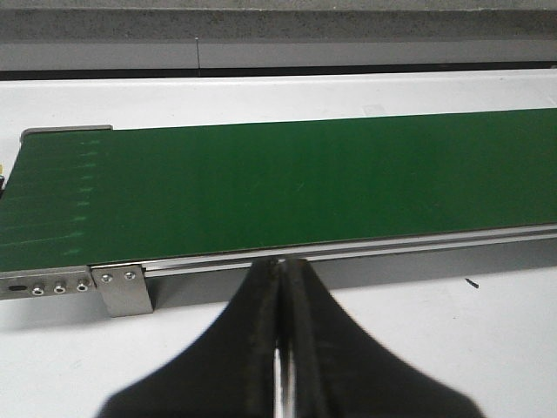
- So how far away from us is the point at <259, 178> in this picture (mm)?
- Somewhere near 377 mm.
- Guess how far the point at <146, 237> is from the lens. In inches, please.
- Depth: 12.8 in.
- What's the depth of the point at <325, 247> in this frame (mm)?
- About 335 mm.
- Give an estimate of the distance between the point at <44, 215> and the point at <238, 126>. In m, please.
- Somewhere around 0.186 m.
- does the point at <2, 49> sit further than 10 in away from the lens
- yes
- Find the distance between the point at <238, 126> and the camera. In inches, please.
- 16.7 in from the camera.
